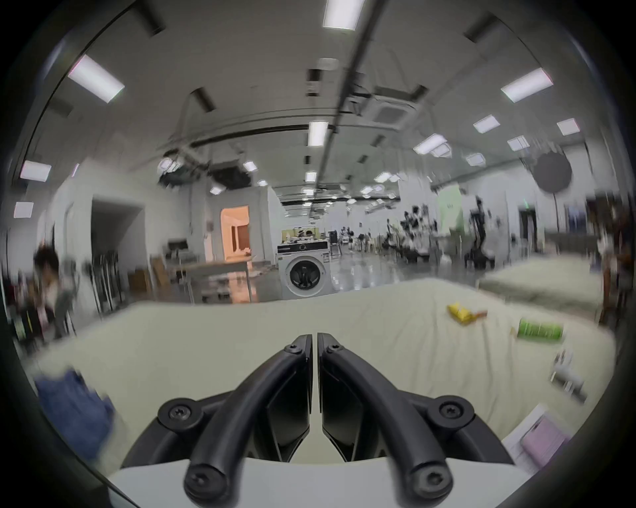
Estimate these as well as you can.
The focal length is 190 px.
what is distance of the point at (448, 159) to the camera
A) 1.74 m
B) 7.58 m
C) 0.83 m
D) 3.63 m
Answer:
B) 7.58 m
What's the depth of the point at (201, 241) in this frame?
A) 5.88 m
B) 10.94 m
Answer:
A) 5.88 m
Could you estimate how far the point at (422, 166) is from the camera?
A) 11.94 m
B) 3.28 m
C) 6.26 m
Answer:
C) 6.26 m
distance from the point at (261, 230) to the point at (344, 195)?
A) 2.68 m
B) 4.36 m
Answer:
B) 4.36 m
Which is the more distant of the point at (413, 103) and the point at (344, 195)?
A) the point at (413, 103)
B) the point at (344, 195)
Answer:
B) the point at (344, 195)
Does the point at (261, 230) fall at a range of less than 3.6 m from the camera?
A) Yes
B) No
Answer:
B) No
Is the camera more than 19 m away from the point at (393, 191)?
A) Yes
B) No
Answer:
B) No
